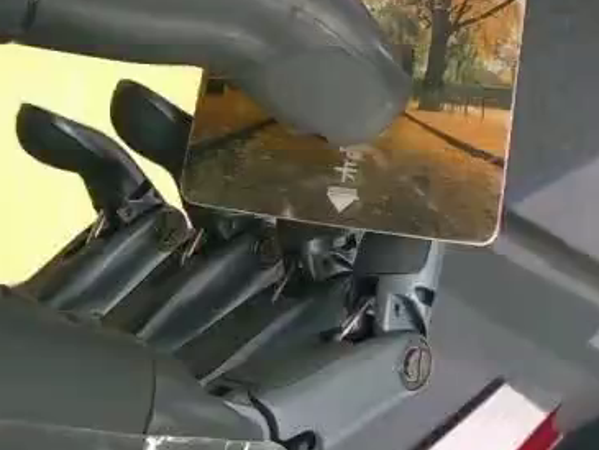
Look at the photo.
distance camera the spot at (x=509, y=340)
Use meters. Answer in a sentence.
The depth of the spot at (x=509, y=340) is 1.282 m.
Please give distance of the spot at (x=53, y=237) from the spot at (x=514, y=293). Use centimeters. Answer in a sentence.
The spot at (x=514, y=293) lies at a distance from the spot at (x=53, y=237) of about 107.6 cm.
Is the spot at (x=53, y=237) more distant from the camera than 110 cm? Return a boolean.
false
